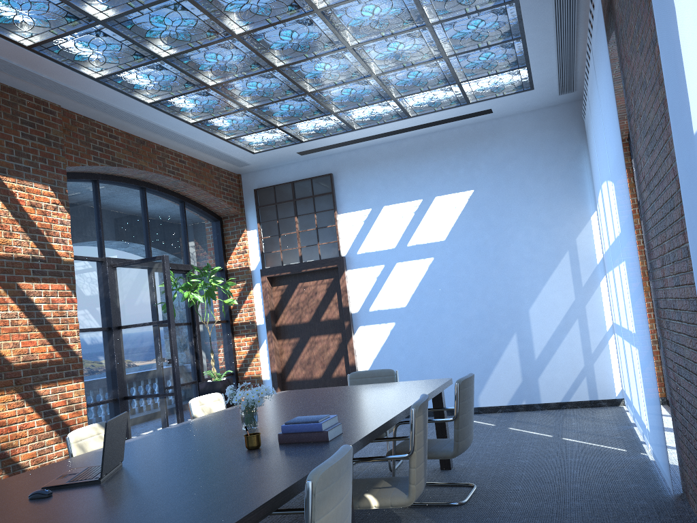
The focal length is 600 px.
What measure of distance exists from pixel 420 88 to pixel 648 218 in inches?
144

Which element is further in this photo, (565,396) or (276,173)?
(276,173)

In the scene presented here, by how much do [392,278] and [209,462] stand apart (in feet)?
19.6

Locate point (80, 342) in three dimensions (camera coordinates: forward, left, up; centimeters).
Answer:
(670, 297, -64)

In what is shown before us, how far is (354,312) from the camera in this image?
29.4ft

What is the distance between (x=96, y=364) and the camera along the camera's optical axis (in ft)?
22.6

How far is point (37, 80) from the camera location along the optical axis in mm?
5595

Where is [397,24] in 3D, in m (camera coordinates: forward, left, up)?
(5.36, -0.44, 2.32)

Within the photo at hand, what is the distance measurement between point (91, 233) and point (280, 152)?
293 centimetres

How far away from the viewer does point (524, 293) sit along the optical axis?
8122 mm

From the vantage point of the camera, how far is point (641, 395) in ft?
17.3

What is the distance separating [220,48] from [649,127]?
146 inches

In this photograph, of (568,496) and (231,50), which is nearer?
(568,496)

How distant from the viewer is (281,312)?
9.42 metres

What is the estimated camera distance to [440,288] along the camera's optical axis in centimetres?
851

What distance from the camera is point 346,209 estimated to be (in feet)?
29.6

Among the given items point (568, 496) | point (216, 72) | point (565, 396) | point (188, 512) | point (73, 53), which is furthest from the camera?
point (565, 396)

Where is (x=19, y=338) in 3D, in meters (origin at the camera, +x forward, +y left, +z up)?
(5.41, 2.95, -0.48)

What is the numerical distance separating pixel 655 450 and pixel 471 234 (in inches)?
166

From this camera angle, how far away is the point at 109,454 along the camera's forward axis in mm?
2913

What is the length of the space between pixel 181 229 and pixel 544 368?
544 cm

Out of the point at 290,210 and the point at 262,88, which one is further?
the point at 290,210

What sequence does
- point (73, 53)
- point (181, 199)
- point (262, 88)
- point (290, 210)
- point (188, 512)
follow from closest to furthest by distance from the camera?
point (188, 512)
point (73, 53)
point (262, 88)
point (181, 199)
point (290, 210)
